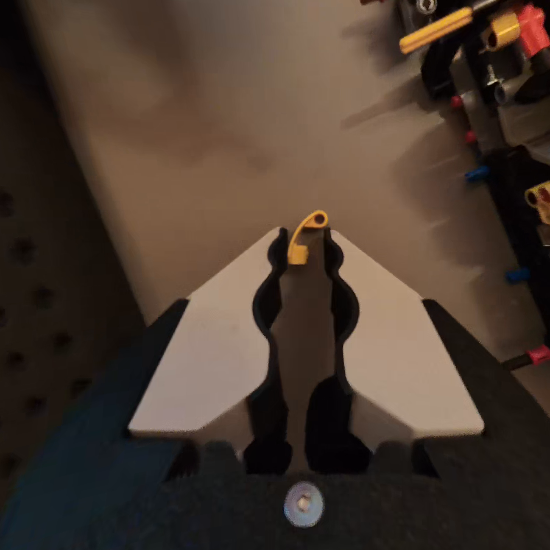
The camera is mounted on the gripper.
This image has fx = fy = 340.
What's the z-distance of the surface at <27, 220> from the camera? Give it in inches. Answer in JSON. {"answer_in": 6.2}
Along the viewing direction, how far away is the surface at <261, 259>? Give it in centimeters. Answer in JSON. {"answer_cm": 11.3}
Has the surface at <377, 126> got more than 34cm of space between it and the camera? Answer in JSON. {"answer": false}
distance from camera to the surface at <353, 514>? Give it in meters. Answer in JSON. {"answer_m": 0.048}
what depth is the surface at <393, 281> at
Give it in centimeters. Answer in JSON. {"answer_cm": 9.9}
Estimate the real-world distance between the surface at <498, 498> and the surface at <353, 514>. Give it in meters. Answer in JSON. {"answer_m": 0.024}
